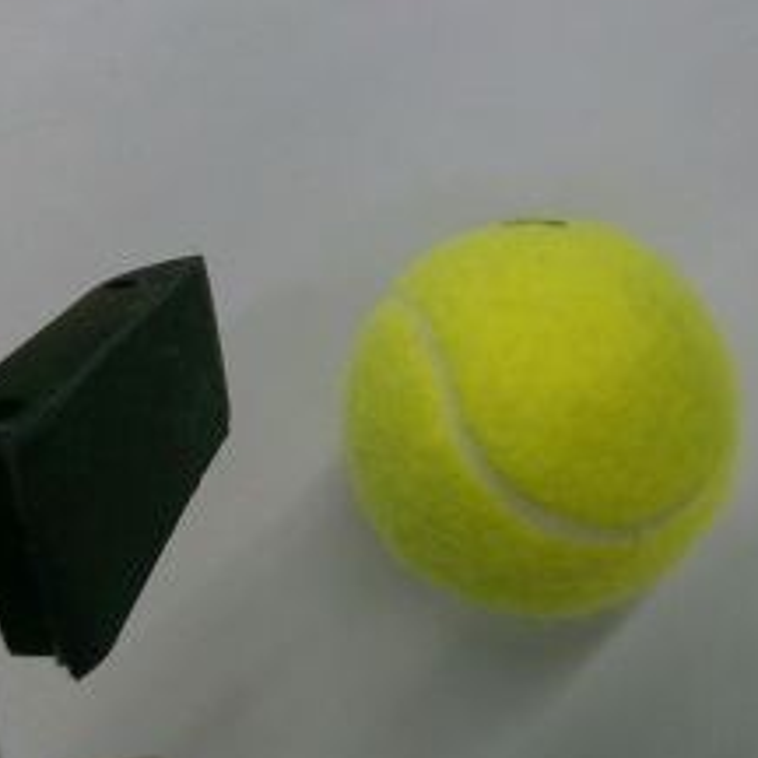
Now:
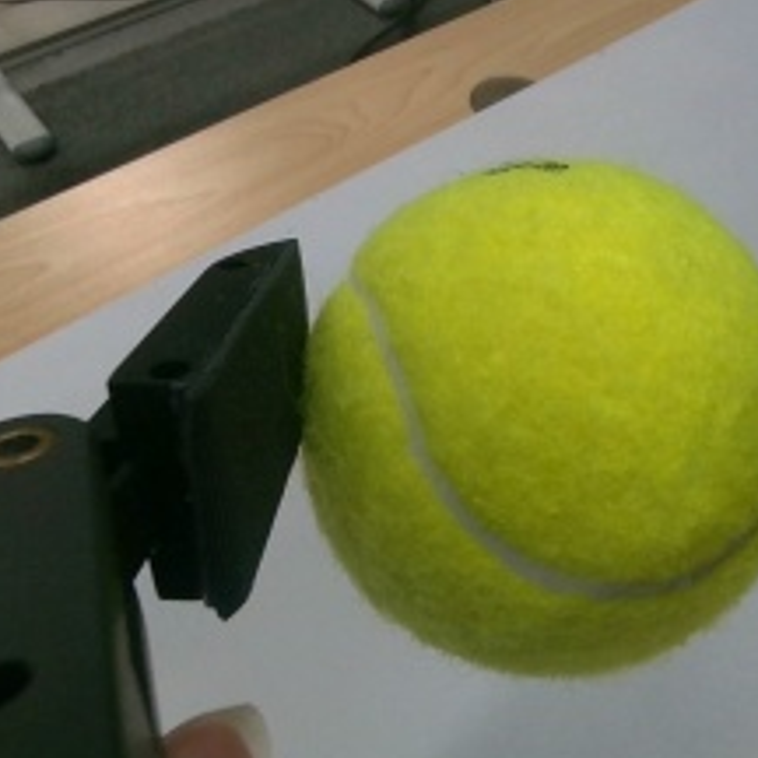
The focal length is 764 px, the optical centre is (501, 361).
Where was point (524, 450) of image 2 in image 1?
moved
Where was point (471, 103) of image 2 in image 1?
out of view
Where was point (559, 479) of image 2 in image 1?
moved
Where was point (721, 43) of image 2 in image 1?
out of view
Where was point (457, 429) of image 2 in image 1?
moved
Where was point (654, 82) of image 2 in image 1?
out of view
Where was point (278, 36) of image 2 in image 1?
out of view
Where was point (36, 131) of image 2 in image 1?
out of view
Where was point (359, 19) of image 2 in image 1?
out of view
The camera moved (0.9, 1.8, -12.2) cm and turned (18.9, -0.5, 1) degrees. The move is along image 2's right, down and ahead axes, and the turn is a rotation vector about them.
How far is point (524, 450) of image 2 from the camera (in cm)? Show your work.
Same point in image 1: it moved, so can't triangulate
Estimated depth: about 6.7 cm
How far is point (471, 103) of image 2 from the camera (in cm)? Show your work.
Same point in image 1: out of view, so can't triangulate
Estimated depth: about 44.4 cm
